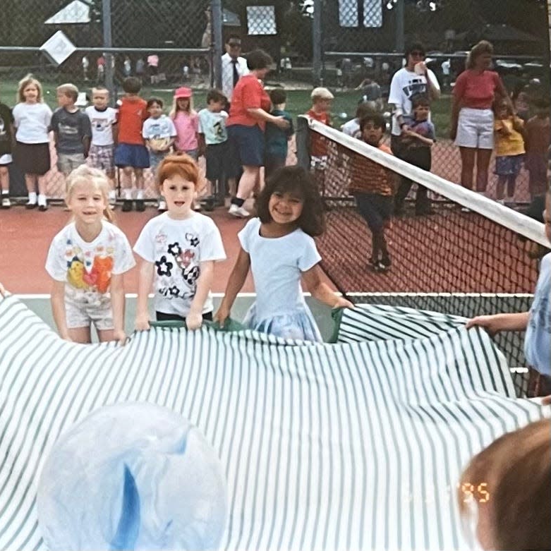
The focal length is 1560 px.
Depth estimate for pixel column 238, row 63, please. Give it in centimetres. approximately 503.9 cm
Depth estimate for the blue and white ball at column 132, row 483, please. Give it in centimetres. approximately 411.0 cm
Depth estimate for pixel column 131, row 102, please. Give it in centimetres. approximately 523.5 cm
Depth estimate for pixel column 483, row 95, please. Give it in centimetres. approximately 500.7 cm
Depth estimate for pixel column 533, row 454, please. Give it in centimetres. approximately 370.0 cm
